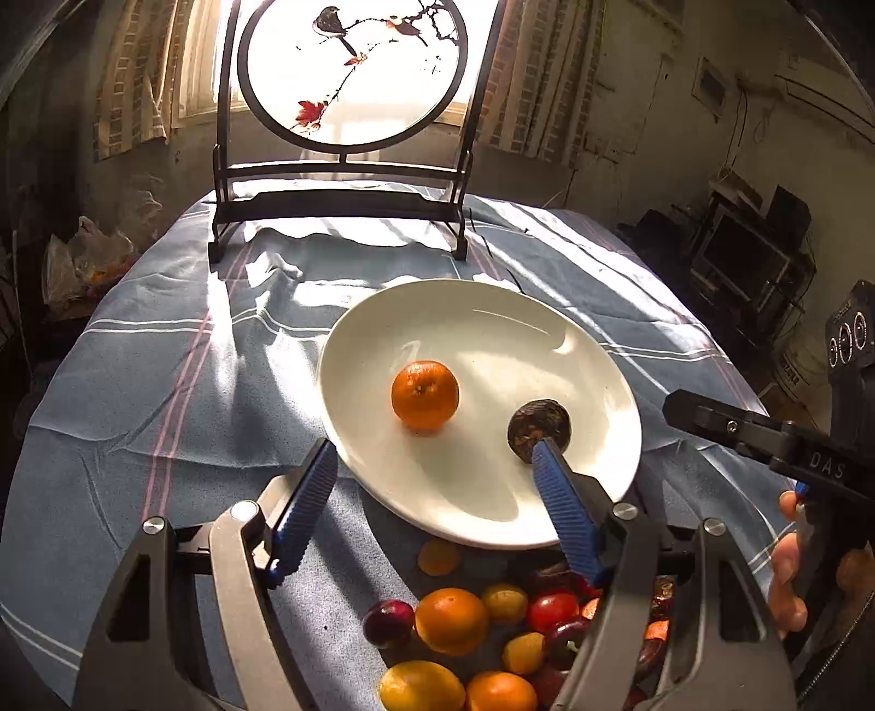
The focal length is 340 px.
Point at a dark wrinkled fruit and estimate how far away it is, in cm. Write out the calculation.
Pixel: (538, 424)
Edge pixels: (507, 440), (570, 419)
Span in pixels = sqrt((570 - 507)^2 + (440 - 419)^2) = 66 px
Physical span ≈ 4.5 cm
Distance = focal length * physical span / span in pixels = 340 * 4.5 / 66 = 23.2 cm
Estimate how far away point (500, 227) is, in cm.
58.5
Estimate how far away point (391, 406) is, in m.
0.24
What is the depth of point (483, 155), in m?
0.97
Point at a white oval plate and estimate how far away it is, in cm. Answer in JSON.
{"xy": [493, 492], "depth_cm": 20.9}
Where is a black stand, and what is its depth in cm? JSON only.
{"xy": [349, 138], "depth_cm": 37.0}
